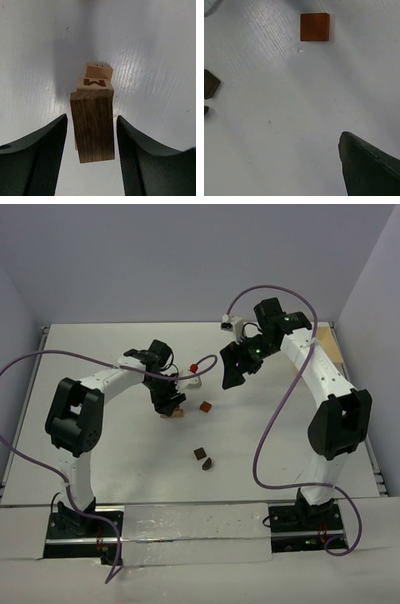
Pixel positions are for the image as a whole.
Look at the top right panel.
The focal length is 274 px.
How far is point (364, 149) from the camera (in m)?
0.111
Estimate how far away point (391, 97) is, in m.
0.293
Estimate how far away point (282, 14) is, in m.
0.322
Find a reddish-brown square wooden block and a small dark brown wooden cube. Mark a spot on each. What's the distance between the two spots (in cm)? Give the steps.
Reddish-brown square wooden block: pixel (314, 26), depth: about 29.8 cm
Small dark brown wooden cube: pixel (205, 83), depth: about 36.8 cm
Gap in the image plane: about 14.7 cm
Depth gap = 36.8 - 29.8 = 7.0 cm
Distance = sqrt(gap in the image plane^2 + depth gap^2) = sqrt(14.7^2 + 7.0^2) = 16.3 cm
